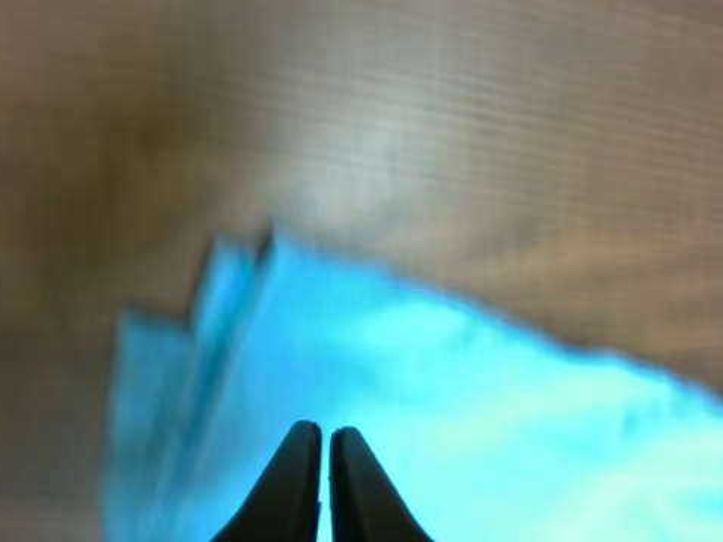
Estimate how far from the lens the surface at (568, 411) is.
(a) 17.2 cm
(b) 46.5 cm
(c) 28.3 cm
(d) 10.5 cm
a
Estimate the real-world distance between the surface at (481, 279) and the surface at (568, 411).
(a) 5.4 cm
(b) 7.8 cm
a
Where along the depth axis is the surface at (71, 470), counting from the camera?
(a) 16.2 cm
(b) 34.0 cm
a
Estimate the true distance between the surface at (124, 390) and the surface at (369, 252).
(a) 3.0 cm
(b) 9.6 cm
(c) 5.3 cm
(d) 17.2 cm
b
